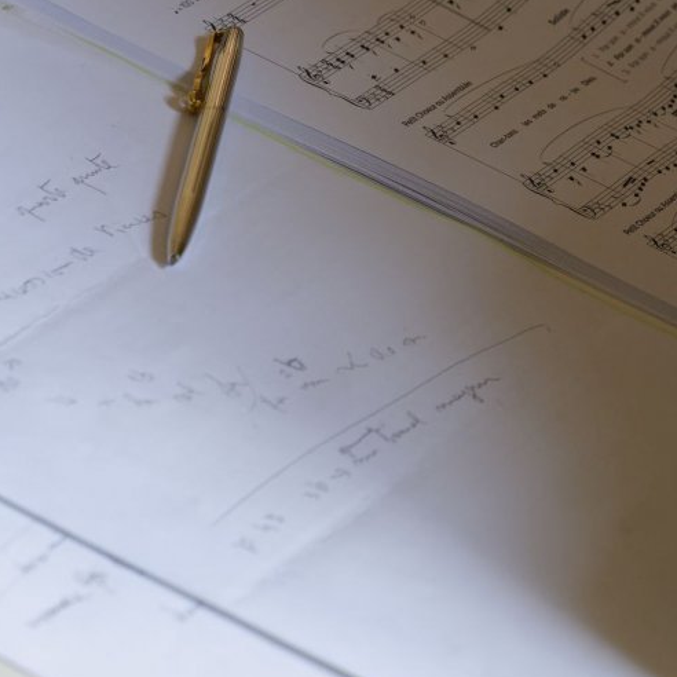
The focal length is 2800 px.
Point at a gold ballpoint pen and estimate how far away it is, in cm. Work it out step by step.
Pixel: (204, 134)
Opposite edges: (172, 263), (230, 26)
Span in pixels = √((230 − 172)² + (263 − 26)²) = 244 px
Real span ≈ 8.5 cm
Depth = focal length × real span / span in pixels = 2800 × 8.5 / 244 = 97.5 cm
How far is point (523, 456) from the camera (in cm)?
87.0
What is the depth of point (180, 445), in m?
0.86
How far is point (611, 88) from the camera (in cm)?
104.3
